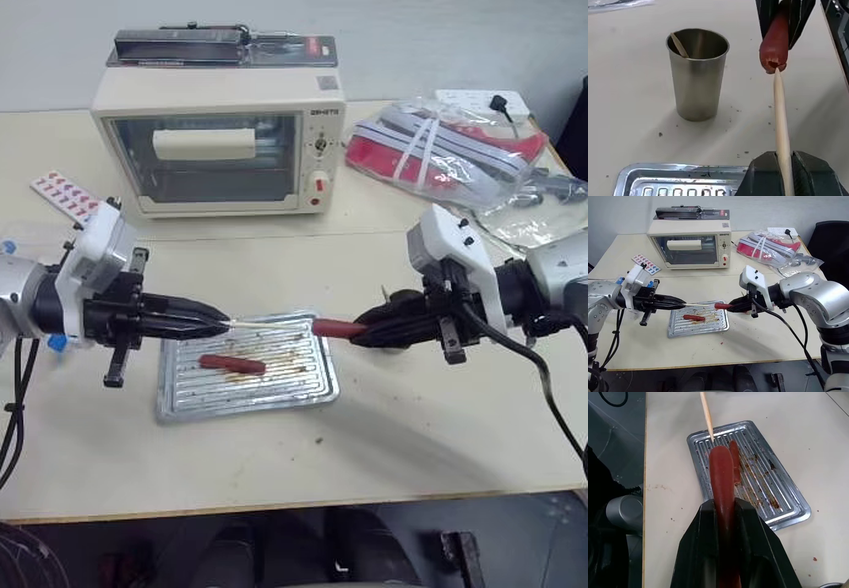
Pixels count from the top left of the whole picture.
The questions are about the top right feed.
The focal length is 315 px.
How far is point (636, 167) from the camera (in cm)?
27.4
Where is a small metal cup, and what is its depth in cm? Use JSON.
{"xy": [697, 73], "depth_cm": 29.0}
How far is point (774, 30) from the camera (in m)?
0.17
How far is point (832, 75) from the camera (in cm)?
43.3
